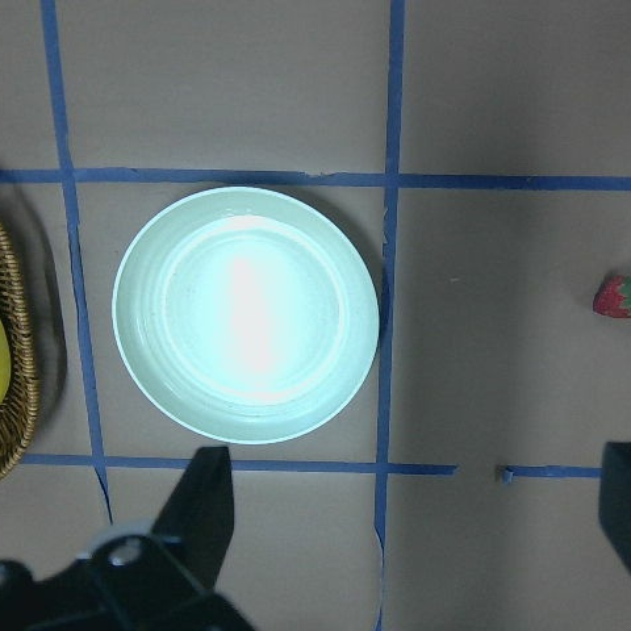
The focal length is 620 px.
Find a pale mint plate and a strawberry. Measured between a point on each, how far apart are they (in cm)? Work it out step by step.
Pale mint plate: pixel (245, 303), depth ≈ 46.8 cm
Strawberry: pixel (621, 296), depth ≈ 44.0 cm
Offset in the image plane ≈ 27.5 cm
Depth offset = 46.8 - 44.0 = 2.8 cm
Straight-line distance = sqrt(offset in the image plane^2 + depth offset^2) = sqrt(27.5^2 + 2.8^2) = 27.6 cm
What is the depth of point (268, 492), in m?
0.523
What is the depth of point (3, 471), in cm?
47.6
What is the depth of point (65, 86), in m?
0.432
